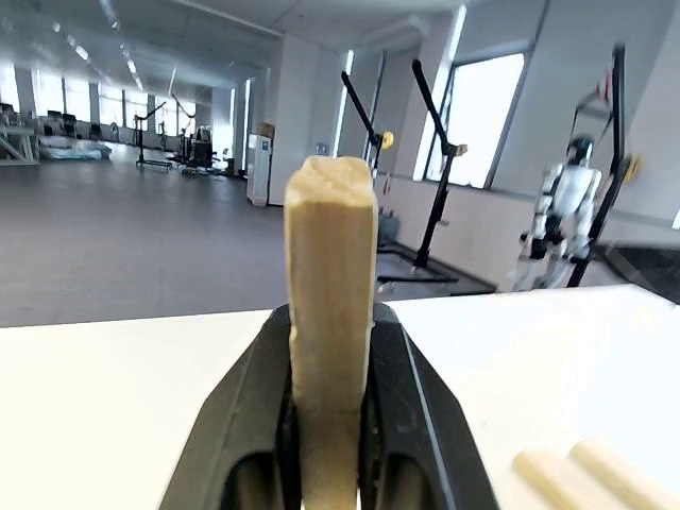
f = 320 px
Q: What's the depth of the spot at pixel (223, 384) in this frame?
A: 6 centimetres from the camera.
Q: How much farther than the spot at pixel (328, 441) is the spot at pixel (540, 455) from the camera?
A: The spot at pixel (540, 455) is farther by 23 centimetres.
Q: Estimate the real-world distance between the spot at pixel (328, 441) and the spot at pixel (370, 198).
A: I'd say 5 centimetres.
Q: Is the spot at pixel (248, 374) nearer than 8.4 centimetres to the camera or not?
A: Yes
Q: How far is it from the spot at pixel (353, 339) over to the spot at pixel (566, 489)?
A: It comes to 32 centimetres.
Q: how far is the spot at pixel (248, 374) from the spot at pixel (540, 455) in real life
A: It's about 34 centimetres.
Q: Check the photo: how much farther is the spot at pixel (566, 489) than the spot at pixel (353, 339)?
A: By about 21 centimetres.
